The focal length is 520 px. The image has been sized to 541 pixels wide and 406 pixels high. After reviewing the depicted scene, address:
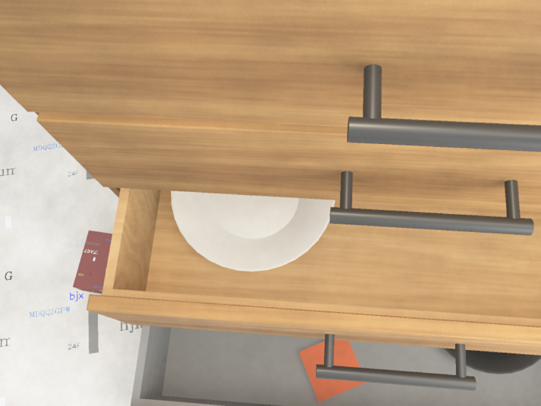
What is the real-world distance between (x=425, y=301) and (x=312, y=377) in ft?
0.57

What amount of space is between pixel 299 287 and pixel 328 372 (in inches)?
4.03

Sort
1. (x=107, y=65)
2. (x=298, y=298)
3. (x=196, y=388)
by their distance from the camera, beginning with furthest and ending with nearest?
(x=196, y=388) → (x=298, y=298) → (x=107, y=65)

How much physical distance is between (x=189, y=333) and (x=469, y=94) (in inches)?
18.38

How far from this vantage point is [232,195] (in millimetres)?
536

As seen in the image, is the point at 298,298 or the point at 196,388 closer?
the point at 298,298

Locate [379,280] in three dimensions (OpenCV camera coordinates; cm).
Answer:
(10.5, 7.5, 50.5)

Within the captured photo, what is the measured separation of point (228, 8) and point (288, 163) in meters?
0.15

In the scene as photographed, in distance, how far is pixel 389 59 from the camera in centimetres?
22.4

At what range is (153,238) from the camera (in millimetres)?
529

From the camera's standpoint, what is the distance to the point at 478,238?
51.4 centimetres

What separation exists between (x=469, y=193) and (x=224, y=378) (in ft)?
1.20

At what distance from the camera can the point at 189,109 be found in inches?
11.09

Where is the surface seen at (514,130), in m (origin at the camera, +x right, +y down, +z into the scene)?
(0.100, -0.029, 0.214)

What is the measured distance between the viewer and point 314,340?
0.61m

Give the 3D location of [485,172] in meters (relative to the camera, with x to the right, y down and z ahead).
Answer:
(0.136, -0.019, 0.332)

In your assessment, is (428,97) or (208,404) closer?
(428,97)

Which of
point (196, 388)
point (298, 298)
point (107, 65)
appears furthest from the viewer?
point (196, 388)

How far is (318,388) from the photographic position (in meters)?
0.59

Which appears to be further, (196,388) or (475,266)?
(196,388)

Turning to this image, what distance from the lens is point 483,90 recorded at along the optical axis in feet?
0.79

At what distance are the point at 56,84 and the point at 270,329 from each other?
0.867 ft

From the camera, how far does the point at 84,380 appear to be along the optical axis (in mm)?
617
